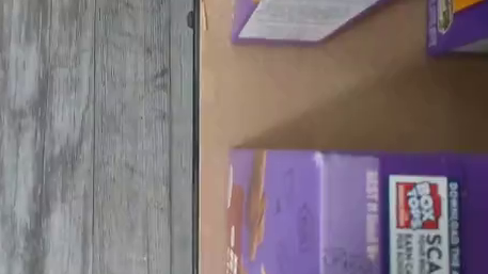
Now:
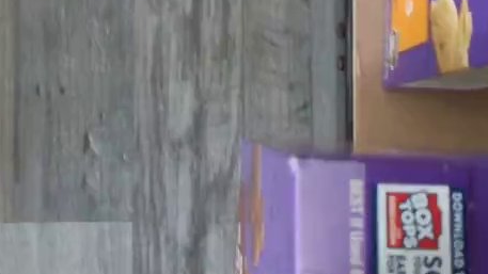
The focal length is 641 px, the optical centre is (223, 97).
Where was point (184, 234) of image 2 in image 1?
[23, 212]
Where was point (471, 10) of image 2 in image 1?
out of view
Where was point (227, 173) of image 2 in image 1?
[76, 145]
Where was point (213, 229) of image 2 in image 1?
[57, 208]
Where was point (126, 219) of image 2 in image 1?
out of view
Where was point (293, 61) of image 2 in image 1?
[149, 24]
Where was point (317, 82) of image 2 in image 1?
[176, 47]
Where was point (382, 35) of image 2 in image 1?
out of view
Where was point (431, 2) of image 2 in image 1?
out of view
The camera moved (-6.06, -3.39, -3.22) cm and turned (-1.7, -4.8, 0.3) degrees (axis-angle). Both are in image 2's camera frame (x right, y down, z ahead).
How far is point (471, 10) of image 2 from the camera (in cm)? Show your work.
In image 1: out of view, so can't triangulate
Depth by eye ≈ 24.1 cm
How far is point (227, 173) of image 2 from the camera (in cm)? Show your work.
In image 1: (76, 145)
Lens distortion: small
With the camera's turn undone = (76, 145) rotated by (1.7, 4.8, -0.3) degrees = (132, 126)
Shift in x = 132 - 227 = -95 px
Pixels from centre = 132 - 223 = -91 px
Depth = (focal length × move right - pixels from centre × move ahead) / shift = (641 × (-6.06) - (-91) × (-3.22)) / (-95) = (-3884.46 - 293.02) / (-95) = -4177.48 / (-95) = 44.0 cm
